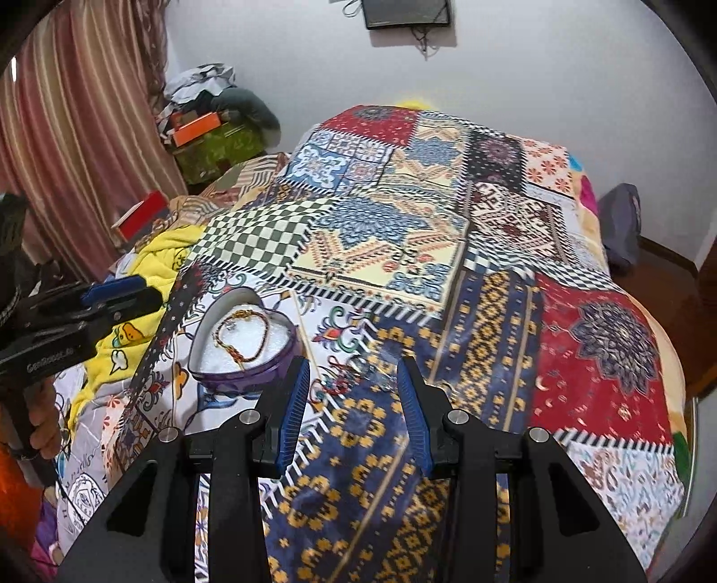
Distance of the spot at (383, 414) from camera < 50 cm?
Yes.
